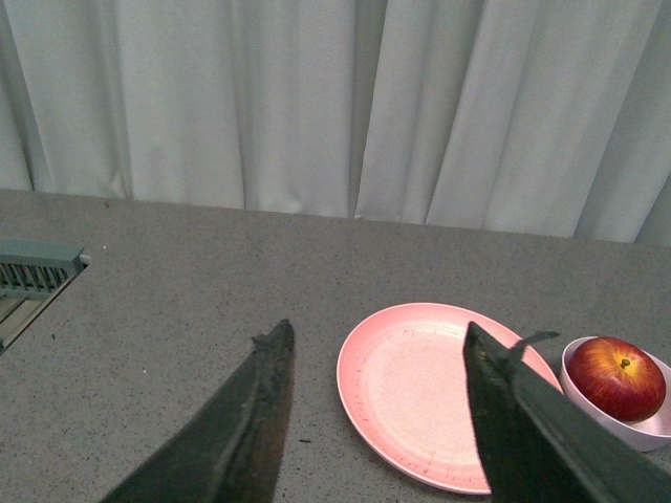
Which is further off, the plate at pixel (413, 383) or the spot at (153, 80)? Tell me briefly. That's the spot at (153, 80).
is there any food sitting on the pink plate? no, it's empty
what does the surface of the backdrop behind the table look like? it's pale grey with soft vertical folds, like a curtain.
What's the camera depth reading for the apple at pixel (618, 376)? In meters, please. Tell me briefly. Depth: 0.39 meters.
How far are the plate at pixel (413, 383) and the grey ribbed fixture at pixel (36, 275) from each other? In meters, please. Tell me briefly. ~0.57 meters
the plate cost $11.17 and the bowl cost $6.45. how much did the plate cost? $11.17
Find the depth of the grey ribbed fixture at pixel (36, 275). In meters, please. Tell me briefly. Close to 0.62 meters.
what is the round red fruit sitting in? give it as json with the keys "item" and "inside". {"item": "apple", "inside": "bowl"}
